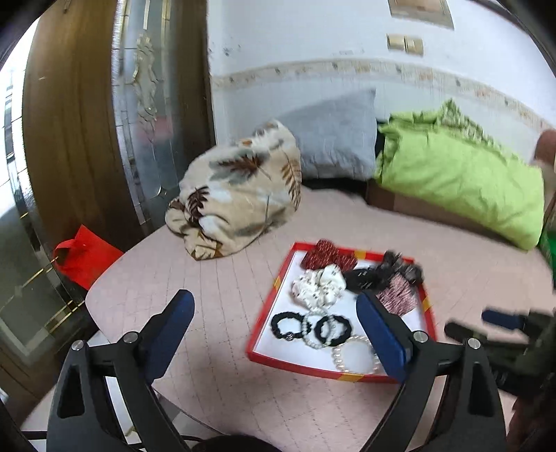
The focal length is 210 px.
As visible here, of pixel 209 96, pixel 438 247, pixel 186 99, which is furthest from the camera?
pixel 209 96

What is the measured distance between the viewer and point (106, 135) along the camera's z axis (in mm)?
572

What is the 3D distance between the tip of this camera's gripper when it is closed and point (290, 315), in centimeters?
19.6

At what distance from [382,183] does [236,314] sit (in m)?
0.56

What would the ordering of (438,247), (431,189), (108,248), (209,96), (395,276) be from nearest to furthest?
(395,276) < (438,247) < (431,189) < (108,248) < (209,96)

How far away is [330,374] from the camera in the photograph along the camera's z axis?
20.8 cm

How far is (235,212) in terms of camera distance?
446 mm

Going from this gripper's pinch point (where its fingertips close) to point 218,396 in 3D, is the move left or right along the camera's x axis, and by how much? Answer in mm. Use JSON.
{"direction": "left", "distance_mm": 72}

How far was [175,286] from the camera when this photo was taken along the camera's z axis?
37.2 centimetres

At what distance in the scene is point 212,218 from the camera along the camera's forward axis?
43.1 cm

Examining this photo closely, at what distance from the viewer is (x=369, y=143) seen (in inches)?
23.22

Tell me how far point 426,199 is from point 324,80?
70.6cm

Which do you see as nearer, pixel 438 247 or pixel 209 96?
pixel 438 247

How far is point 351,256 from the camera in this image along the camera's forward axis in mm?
393

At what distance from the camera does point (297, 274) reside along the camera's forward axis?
394mm

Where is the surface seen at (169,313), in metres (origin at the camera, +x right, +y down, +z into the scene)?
(-0.047, 0.036, 0.081)

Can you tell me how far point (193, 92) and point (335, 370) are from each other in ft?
4.12

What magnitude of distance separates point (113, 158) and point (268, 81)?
827 mm

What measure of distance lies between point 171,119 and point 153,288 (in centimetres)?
86.1

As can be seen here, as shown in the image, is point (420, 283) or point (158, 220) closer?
point (420, 283)

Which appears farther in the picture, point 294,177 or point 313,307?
point 294,177

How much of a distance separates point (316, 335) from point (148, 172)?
0.94 m

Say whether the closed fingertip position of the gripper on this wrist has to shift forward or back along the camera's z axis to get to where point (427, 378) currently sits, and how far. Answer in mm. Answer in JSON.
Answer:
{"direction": "back", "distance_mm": 88}

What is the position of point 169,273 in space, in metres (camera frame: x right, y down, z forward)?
(-0.224, 0.086, 0.403)

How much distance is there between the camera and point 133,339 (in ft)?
0.20

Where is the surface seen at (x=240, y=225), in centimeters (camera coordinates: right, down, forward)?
(-7.7, -1.6, 45.4)

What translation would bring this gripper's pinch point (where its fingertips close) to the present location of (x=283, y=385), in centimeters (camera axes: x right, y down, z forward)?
(0.9, 15.5, 8.5)
